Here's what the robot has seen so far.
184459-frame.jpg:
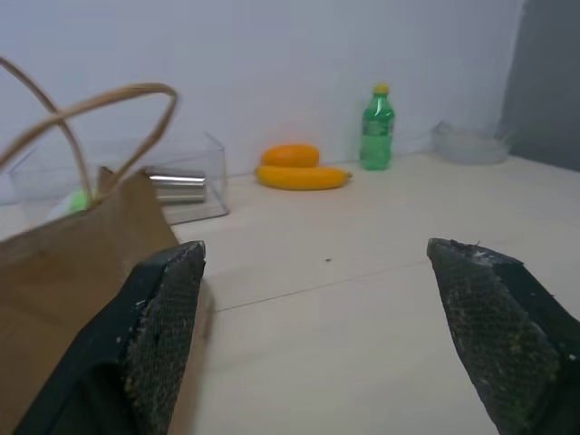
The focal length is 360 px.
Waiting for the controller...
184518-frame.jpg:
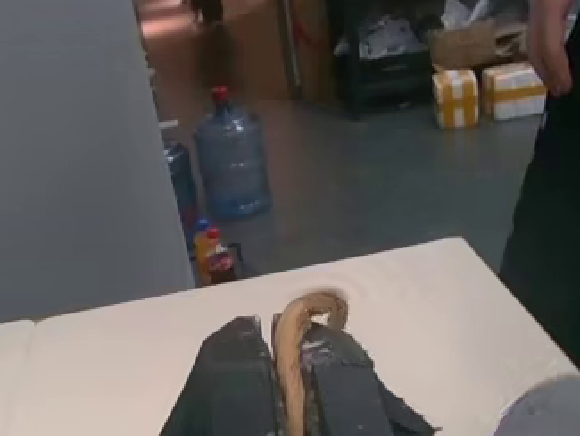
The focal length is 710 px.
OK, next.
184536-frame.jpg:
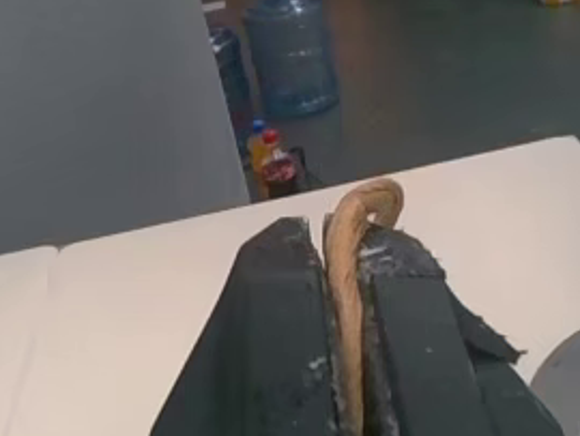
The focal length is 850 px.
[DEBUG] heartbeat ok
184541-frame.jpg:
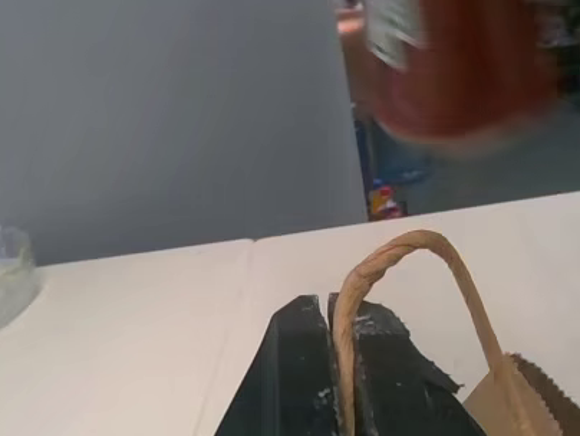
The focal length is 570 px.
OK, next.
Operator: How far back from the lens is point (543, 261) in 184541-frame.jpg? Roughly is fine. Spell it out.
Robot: fifty centimetres
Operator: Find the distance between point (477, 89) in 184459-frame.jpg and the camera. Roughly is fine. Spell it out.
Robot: eighty-three centimetres
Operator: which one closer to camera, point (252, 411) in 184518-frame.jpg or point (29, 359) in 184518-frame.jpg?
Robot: point (252, 411) in 184518-frame.jpg
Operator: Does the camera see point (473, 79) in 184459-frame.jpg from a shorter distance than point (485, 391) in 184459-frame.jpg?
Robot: no
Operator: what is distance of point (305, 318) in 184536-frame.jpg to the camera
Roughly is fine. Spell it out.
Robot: seven centimetres
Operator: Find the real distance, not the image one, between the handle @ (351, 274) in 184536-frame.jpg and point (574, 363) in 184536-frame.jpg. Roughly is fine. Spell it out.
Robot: eleven centimetres
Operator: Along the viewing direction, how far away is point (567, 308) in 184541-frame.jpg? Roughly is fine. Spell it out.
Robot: forty-three centimetres
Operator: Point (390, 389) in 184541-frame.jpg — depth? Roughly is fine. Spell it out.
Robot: seven centimetres
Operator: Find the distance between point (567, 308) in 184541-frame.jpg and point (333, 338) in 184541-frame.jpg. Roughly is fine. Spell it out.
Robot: forty-two centimetres
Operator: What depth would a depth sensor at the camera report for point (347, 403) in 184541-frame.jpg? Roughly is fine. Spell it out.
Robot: seven centimetres
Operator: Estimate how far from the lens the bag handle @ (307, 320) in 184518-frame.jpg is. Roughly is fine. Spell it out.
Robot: nine centimetres
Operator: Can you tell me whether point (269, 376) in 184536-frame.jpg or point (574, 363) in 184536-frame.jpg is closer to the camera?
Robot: point (269, 376) in 184536-frame.jpg
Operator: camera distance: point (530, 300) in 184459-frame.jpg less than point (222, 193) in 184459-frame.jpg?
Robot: yes
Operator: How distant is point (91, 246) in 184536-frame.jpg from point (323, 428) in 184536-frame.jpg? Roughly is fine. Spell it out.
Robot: fifty-nine centimetres
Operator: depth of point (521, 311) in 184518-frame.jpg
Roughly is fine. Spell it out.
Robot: fifty-four centimetres
